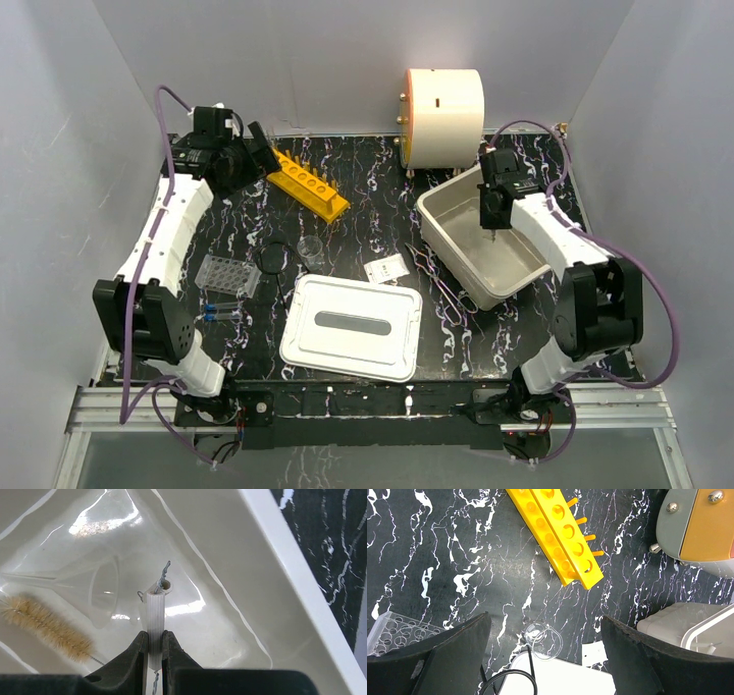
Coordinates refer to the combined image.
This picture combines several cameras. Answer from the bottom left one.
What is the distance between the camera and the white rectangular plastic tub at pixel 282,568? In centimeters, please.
10.4 centimeters
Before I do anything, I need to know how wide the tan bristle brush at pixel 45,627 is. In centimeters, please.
3.0 centimeters
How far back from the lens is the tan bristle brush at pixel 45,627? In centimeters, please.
22.3 centimeters
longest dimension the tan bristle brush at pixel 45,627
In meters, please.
0.099 meters
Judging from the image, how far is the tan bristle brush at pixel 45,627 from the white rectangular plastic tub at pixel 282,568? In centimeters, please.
21.2 centimeters
